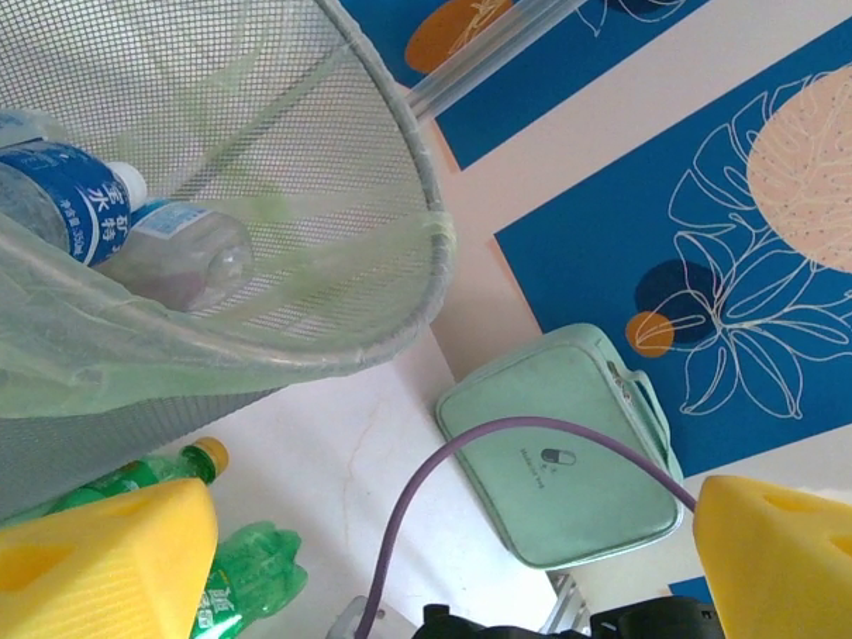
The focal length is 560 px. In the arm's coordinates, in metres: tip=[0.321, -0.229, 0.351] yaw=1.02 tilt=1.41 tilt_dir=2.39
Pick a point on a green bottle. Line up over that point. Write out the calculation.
Green bottle: pixel (204, 459)
Where the gripper would land: below the picture
Error right in the picture ≈ 0.079 m
Error up in the picture ≈ 0.172 m
Picture right, in the arm's axes = (cos(yaw), sin(yaw)) = (cos(1.02), sin(1.02)) = (0.523, 0.852)
Picture up, in the arm's axes = (-sin(yaw), cos(yaw)) = (-0.852, 0.523)
Move = error right × picture right + error up × picture up = 0.079 × (0.523, 0.852) + 0.172 × (-0.852, 0.523) = (-0.105, 0.157) m
Goal = tip + move = (0.321, -0.229) + (-0.105, 0.157) = (0.216, -0.072) m
Length of the move = √((-0.105)² + 0.157²) = 0.189 m
Lined up already (within 0.02 m)? 0.189 ≥ 0.02, so no
